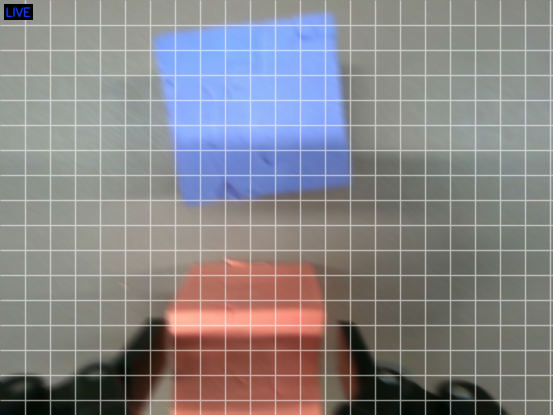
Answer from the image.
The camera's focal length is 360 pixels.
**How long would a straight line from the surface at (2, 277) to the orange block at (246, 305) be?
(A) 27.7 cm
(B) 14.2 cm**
B

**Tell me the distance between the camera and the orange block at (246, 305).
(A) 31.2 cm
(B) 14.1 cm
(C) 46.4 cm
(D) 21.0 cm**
B

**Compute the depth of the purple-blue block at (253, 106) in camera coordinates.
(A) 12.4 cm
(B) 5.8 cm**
A

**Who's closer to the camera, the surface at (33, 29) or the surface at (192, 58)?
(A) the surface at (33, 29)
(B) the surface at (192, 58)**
B

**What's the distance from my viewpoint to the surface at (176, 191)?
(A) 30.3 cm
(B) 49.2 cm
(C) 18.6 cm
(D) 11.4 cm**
C

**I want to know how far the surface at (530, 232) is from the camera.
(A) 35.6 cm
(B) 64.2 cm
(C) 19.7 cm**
C

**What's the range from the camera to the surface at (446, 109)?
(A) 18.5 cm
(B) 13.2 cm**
A

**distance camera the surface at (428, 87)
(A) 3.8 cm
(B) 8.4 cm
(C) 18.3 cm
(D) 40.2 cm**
C

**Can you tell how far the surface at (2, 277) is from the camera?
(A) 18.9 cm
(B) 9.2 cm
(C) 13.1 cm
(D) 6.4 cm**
A

